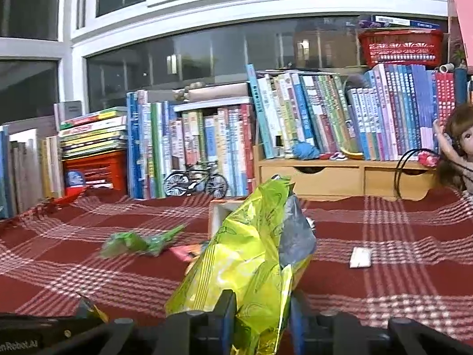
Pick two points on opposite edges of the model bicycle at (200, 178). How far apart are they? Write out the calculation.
Physical span ≈ 16.7 cm
Endpoints: (164, 178), (226, 179)
Span in the image = √((226 - 164)² + (179 - 178)²) = 62 px
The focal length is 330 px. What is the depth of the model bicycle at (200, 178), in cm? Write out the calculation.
Distance = focal length · physical span / span in the image = 330 · 16.7 / 62 = 88.9 cm
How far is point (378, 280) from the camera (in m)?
0.38
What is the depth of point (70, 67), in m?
1.03
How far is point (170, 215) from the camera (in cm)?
67.8
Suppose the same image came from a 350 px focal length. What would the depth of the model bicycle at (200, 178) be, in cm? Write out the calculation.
Distance = focal length · physical span / span in the image = 350 · 16.7 / 62 = 94.3 cm
